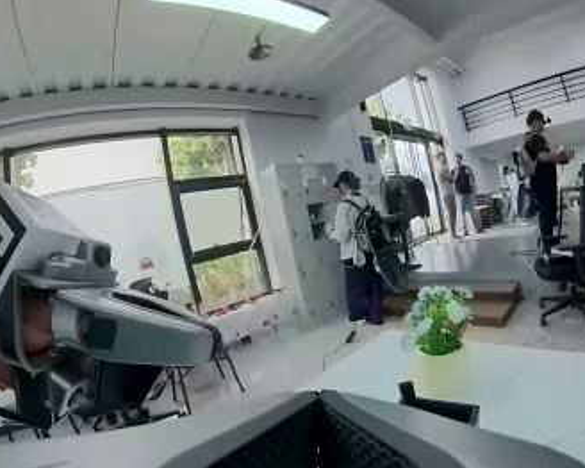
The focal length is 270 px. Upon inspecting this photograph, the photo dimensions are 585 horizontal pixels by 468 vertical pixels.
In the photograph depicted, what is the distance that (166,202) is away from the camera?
294.0 cm

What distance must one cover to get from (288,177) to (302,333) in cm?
169.8

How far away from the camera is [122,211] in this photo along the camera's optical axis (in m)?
2.715

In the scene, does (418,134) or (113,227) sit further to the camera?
(418,134)

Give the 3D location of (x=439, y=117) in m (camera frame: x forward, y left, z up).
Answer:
(4.766, -2.880, 2.418)

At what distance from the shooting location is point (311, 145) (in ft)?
12.247

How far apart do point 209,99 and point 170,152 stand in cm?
74.9

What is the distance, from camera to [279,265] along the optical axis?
3.134 m

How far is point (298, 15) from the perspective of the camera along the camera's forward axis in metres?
1.616

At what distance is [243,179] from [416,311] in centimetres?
318.7

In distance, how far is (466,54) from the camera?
16.876ft

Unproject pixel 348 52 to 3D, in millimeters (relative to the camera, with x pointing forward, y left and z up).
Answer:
(2662, -568, 2003)

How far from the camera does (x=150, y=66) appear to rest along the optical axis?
2.244m

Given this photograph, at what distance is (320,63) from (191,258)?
8.581ft

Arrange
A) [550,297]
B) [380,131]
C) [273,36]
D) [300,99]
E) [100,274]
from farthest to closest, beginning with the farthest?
1. [380,131]
2. [300,99]
3. [273,36]
4. [550,297]
5. [100,274]

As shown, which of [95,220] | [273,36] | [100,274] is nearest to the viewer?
[100,274]

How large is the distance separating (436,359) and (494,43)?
8.148m

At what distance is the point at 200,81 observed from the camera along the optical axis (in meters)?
2.718

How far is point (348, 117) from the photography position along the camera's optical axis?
4.197m

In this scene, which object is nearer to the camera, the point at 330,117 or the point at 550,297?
the point at 550,297

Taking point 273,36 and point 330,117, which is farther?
point 330,117

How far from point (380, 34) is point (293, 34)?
90.0 cm

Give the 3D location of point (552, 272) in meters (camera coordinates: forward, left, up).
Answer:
(1.430, -1.879, -0.236)
